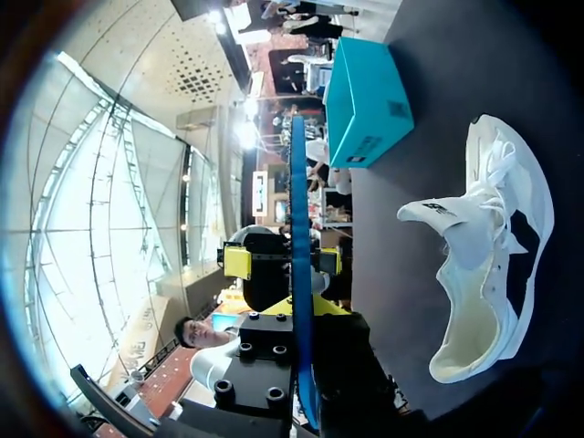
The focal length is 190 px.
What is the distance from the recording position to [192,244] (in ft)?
17.123

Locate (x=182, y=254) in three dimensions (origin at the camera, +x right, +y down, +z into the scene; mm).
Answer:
(-3603, 877, 4801)

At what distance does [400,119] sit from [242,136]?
6908 mm

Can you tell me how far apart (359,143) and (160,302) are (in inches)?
213.59

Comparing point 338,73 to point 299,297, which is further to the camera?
point 338,73

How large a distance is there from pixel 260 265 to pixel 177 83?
661.0 cm

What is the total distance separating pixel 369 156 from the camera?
54.0 cm

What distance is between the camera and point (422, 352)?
0.284 meters

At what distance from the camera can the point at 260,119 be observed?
584.1 centimetres

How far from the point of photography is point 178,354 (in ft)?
8.104

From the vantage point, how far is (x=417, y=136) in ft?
1.071

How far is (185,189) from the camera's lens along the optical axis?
5.014 metres

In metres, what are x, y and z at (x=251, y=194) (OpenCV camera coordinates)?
(-1.944, -1.070, 6.718)

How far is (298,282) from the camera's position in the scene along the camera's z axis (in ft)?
0.251

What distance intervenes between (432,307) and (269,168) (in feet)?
21.841

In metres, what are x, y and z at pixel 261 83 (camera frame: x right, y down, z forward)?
(-1.466, -4.729, 5.062)

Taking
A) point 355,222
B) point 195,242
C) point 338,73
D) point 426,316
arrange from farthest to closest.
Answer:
point 195,242
point 355,222
point 338,73
point 426,316

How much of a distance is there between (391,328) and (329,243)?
7.763 ft

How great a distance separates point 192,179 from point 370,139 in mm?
6194

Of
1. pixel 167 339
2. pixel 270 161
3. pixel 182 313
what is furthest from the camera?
pixel 270 161

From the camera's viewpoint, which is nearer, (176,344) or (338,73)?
(338,73)

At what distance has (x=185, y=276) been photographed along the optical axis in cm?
473.4

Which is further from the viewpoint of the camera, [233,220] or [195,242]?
[233,220]
